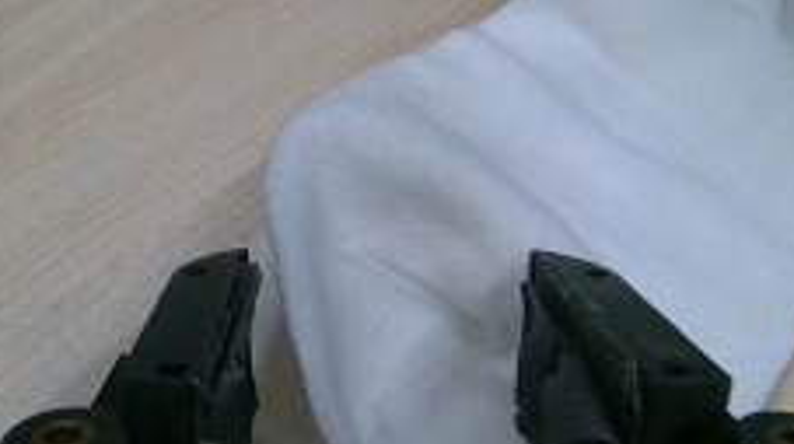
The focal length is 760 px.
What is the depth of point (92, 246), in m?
0.13
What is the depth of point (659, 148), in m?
0.14
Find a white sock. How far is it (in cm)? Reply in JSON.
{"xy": [652, 127], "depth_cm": 14.5}
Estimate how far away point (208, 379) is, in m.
0.07
